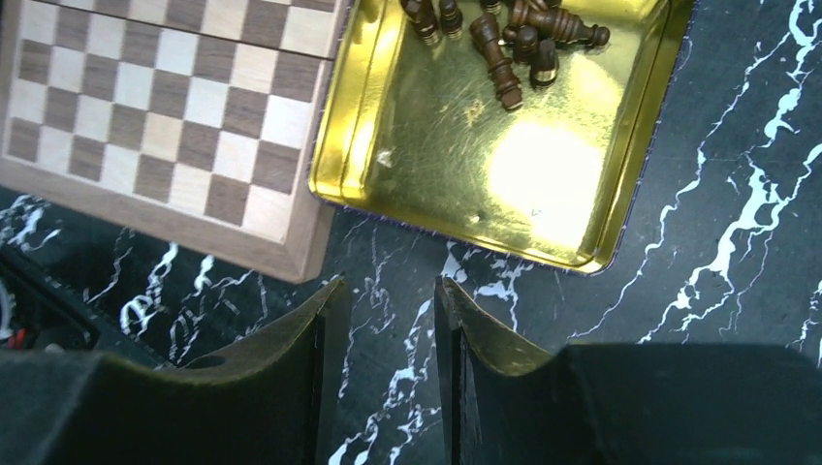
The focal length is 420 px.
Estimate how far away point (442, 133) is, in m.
0.269
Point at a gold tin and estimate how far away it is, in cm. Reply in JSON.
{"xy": [515, 181], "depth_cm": 26.1}
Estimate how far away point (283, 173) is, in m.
0.273
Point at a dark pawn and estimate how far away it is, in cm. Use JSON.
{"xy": [543, 60], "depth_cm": 22.5}
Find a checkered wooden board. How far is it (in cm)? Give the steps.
Position in the image: (161, 115)
Opposite edges: (134, 227), (199, 34)
Size in pixels = sqrt((199 - 134)**2 + (227 - 34)**2) = 204 px
Actual size ~ 14.4 cm
Distance = focal length * actual size / size in pixels = 420 * 14.4 / 204 = 29.6 cm
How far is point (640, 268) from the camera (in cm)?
25.2
